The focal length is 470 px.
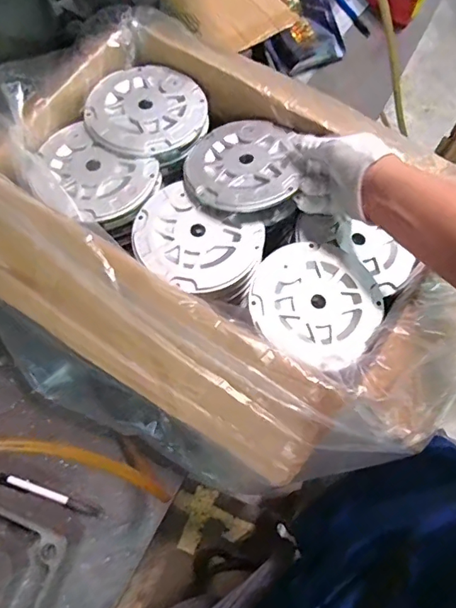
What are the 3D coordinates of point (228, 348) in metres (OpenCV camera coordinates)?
(0.000, 0.042, 0.443)

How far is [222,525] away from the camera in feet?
3.430

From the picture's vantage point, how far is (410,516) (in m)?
0.363

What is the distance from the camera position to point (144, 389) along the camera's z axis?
49.3 cm

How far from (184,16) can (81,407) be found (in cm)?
60.8

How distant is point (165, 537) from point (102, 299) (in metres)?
0.676

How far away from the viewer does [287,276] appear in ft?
1.600

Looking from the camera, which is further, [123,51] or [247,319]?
[123,51]

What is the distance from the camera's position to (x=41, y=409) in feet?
1.991

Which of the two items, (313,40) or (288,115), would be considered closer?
(288,115)

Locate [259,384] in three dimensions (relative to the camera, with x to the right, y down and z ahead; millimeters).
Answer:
(30, 76, 442)

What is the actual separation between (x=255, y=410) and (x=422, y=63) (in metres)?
1.506

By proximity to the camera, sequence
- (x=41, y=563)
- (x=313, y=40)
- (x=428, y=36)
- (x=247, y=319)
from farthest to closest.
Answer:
1. (x=428, y=36)
2. (x=313, y=40)
3. (x=41, y=563)
4. (x=247, y=319)

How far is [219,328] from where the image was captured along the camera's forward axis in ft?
1.440

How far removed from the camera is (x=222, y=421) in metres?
0.470

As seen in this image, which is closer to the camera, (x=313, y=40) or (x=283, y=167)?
(x=283, y=167)

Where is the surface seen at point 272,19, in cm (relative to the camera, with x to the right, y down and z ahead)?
(7.0, -44.5, 75.9)

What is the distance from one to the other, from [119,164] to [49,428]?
33.2cm

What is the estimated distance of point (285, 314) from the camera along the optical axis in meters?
0.474

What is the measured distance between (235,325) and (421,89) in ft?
4.784

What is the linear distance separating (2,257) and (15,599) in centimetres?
37.3

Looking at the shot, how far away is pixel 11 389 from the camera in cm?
62.7

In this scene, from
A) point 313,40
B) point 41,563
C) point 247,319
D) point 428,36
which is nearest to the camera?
point 247,319
